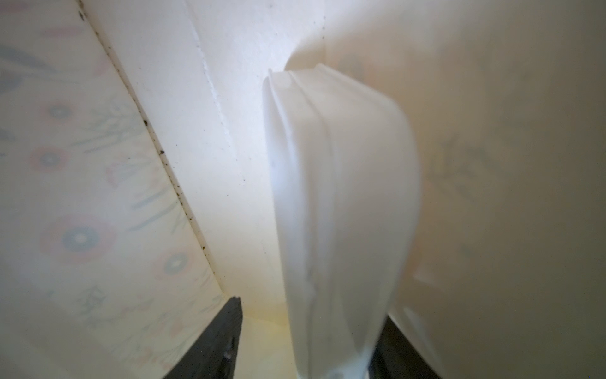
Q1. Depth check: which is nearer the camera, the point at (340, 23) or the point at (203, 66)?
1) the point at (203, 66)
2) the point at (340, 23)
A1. 2) the point at (340, 23)

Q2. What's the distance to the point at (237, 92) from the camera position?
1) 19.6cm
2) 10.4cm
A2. 2) 10.4cm

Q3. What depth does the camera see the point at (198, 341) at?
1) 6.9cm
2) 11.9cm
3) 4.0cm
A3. 1) 6.9cm

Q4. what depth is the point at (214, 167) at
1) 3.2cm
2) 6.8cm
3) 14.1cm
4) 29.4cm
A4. 3) 14.1cm

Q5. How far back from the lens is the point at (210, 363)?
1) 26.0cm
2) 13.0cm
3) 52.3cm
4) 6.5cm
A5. 4) 6.5cm

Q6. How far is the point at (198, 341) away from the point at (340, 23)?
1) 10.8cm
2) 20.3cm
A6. 1) 10.8cm

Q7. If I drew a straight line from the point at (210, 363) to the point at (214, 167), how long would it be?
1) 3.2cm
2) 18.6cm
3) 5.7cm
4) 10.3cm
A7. 4) 10.3cm

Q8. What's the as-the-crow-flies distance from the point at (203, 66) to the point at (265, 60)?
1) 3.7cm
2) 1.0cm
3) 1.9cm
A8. 1) 3.7cm

